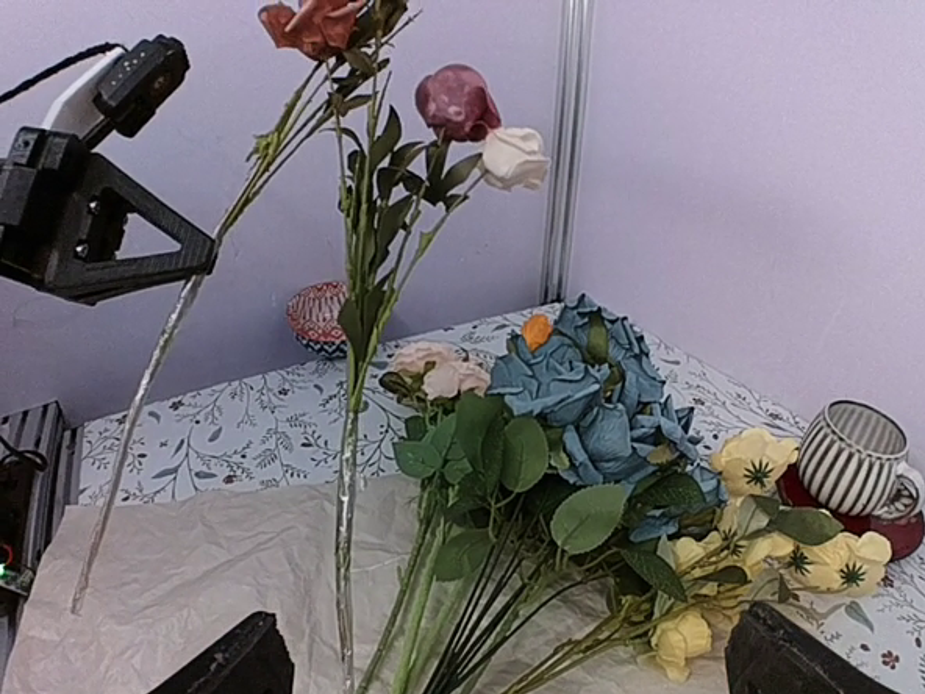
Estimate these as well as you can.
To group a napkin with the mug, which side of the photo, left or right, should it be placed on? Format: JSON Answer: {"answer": "right"}
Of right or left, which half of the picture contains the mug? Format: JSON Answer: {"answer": "right"}
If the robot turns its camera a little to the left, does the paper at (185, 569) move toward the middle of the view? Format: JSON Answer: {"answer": "yes"}
